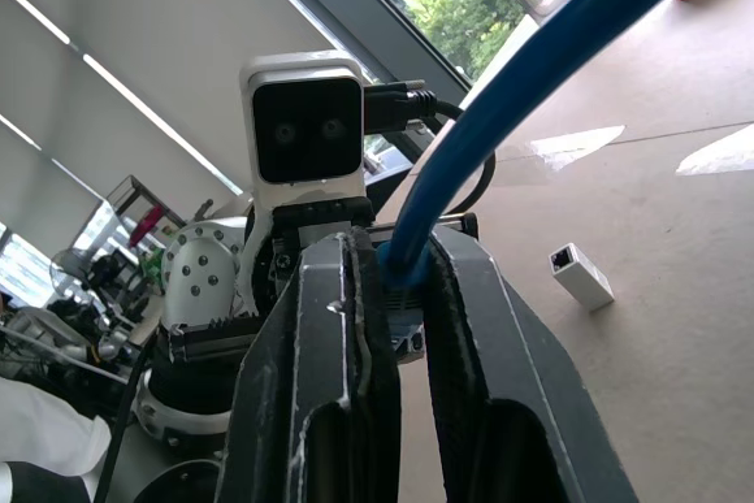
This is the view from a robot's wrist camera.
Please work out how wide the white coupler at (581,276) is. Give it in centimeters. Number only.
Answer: 2.1
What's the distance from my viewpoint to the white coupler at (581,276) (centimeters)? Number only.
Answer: 28.1
